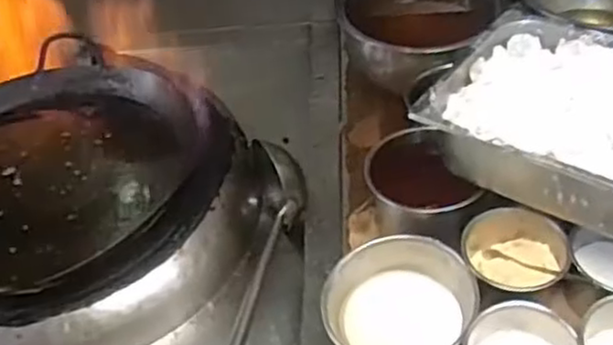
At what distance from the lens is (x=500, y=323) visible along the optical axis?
778 mm

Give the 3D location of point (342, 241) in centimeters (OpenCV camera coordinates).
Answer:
(5.0, 9.1, 92.5)

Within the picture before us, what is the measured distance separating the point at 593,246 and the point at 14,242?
72.9 centimetres

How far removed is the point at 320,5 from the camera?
51.77 inches

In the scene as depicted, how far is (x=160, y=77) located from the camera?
110.3 centimetres

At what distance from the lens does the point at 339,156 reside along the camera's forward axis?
1069 mm

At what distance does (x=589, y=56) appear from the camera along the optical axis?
0.822 m

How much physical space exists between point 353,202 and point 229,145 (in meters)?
0.201

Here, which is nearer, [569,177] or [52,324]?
[569,177]

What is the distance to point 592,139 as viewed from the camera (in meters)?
0.719

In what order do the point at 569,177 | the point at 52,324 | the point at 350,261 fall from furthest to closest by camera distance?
the point at 52,324 > the point at 350,261 > the point at 569,177

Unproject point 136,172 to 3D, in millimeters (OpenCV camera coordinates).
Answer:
(-224, 1, 974)

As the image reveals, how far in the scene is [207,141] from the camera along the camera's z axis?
3.243 feet

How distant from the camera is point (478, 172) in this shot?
0.819 metres

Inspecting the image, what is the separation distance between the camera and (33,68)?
115.5 cm

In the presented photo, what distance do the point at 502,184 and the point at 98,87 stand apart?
0.654 metres

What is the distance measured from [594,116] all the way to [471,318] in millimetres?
253

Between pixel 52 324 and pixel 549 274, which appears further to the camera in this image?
pixel 52 324

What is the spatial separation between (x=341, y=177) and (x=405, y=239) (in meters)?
0.241

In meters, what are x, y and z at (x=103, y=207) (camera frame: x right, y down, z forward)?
(-0.258, 0.046, 0.938)

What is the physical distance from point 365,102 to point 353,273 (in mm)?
402

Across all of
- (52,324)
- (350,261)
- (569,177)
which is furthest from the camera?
(52,324)

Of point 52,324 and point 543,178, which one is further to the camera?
point 52,324
